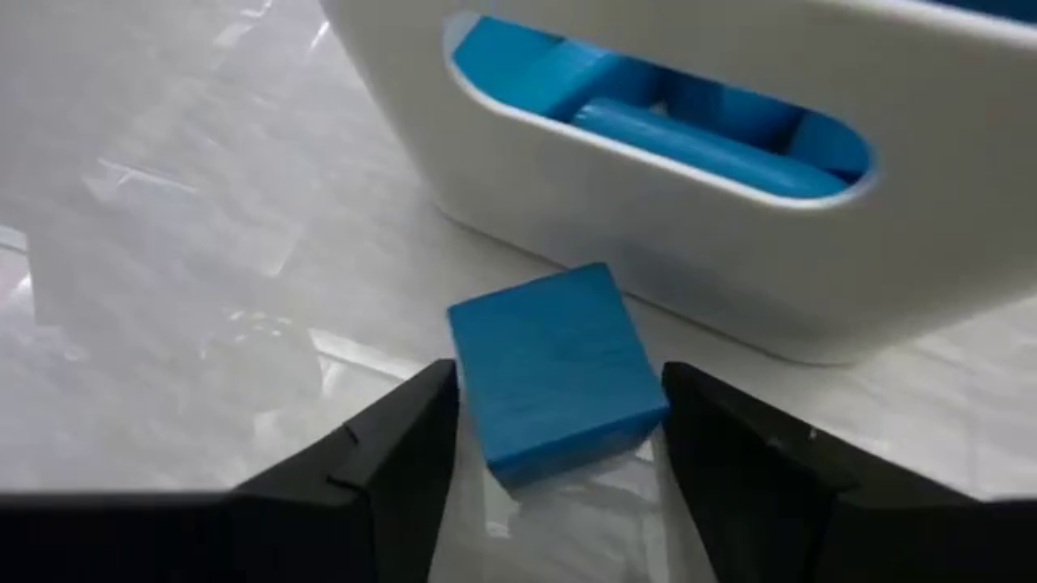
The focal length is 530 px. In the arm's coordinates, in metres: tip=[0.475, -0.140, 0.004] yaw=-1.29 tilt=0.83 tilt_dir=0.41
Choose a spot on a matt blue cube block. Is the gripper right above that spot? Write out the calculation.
Matt blue cube block: at (556, 371)
Going straight down, the gripper lands at: (566, 381)
Error right in the image: about 0.000 m
Error up in the image: about -0.005 m
Image right, in the arm's axes = (cos(yaw), sin(yaw)) = (cos(-1.29), sin(-1.29)) = (0.277, -0.961)
Image up, in the arm's axes = (-sin(yaw), cos(yaw)) = (0.961, 0.277)
Move = error right * image right + error up * image up = 0.000 * (0.277, -0.961) + (-0.005) * (0.961, 0.277) = (-0.005, -0.001) m
Target = tip + move = (0.475, -0.140) + (-0.005, -0.001) = (0.470, -0.141) m
Distance to move = sqrt((-0.005)^2 + (-0.001)^2) = 0.005 m
Lined up (within 0.02 m)? 0.005 < 0.02, so yes
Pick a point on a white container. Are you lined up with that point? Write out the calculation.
White container: at (681, 211)
Going straight down, the gripper lands at: (566, 381)
Error right in the image: about 0.020 m
Error up in the image: about 0.014 m
Image right, in the arm's axes = (cos(yaw), sin(yaw)) = (cos(-1.29), sin(-1.29)) = (0.277, -0.961)
Image up, in the arm's axes = (-sin(yaw), cos(yaw)) = (0.961, 0.277)
Move = error right * image right + error up * image up = 0.020 * (0.277, -0.961) + 0.014 * (0.961, 0.277) = (0.019, -0.015) m
Target = tip + move = (0.475, -0.140) + (0.019, -0.015) = (0.494, -0.155) m
Distance to move = sqrt(0.019^2 + (-0.015)^2) = 0.024 m
Lined up (within 0.02 m)? 0.024 >= 0.02, so no
